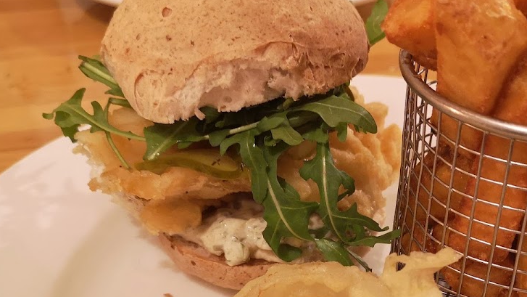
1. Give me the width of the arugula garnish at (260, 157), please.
0.125 meters
